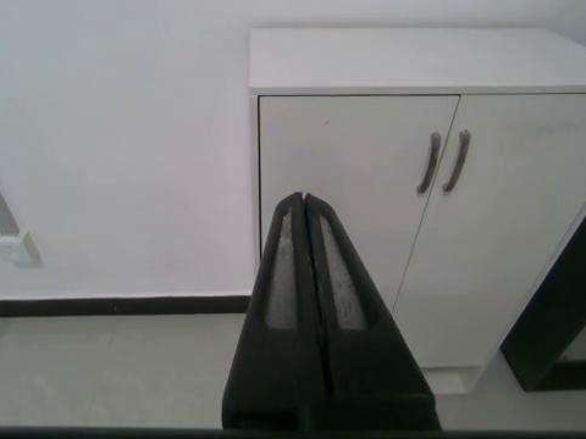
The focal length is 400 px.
Give the depth of the spot at pixel (95,66) relative to the camera.
Looks like 69.2 cm.
Estimate depth: the spot at pixel (222,314).
Somewhere near 113.3 cm.
depth from camera for the spot at pixel (56,34)
Around 65.4 cm.
Which is closest to the camera between the spot at pixel (54,301) and the spot at pixel (437,351)?
The spot at pixel (437,351), by the look of it.
Between the spot at pixel (579,82) and the spot at pixel (177,315), which is at greater depth?
Probably the spot at pixel (177,315).
Give me the direct distance from the spot at pixel (95,66) to the spot at pixel (437,351).
About 87.9 cm, straight-line.
